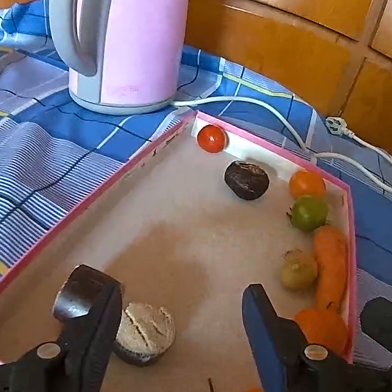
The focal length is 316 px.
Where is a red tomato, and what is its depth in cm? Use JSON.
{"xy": [212, 138], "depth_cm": 31.6}
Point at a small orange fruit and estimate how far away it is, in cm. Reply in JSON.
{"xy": [306, 184], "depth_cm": 28.8}
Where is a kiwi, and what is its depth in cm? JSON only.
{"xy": [297, 271], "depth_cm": 21.1}
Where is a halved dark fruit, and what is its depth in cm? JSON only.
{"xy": [143, 332], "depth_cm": 14.4}
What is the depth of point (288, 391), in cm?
6.7
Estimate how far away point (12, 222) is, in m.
0.20
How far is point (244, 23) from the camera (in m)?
0.44
